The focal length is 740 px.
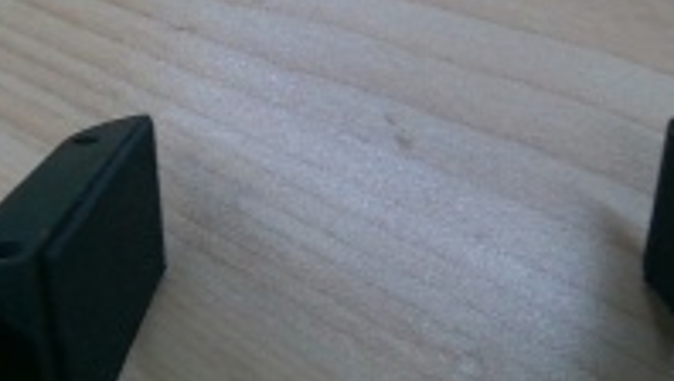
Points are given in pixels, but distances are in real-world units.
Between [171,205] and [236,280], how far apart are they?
0.015 meters

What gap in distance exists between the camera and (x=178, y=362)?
100 millimetres

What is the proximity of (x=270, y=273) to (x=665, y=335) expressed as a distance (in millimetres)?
54

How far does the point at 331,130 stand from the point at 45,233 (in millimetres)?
55

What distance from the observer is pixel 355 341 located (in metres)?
0.100

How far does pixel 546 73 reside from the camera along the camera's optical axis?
0.387 feet

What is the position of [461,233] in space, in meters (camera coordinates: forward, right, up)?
(0.107, 0.018, -0.006)

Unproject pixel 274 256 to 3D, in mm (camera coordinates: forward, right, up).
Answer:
(105, -9, -9)

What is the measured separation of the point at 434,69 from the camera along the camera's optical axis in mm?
118

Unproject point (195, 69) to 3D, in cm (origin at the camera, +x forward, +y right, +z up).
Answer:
(11.9, -2.3, 2.0)

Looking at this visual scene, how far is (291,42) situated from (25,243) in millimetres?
66

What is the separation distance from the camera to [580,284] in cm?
10.4

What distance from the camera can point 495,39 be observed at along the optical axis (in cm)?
12.1

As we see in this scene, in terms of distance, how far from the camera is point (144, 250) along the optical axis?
0.093 m

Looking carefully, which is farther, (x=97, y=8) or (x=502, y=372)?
(x=97, y=8)

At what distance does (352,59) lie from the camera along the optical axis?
0.391 ft

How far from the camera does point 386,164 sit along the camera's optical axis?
4.39 inches

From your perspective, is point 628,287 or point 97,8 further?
point 97,8

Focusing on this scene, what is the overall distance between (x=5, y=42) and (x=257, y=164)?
0.048m

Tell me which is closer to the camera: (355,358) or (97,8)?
(355,358)
